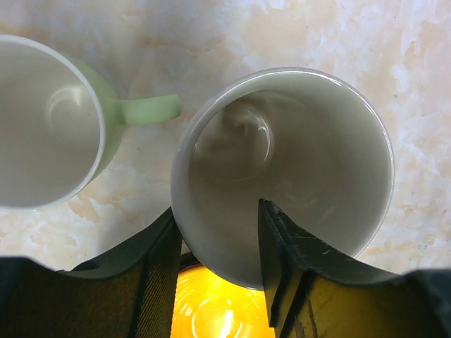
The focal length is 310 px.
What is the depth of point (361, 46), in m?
0.25
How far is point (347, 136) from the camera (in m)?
0.14
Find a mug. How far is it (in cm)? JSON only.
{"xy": [27, 117], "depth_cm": 20.8}
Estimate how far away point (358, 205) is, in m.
0.13
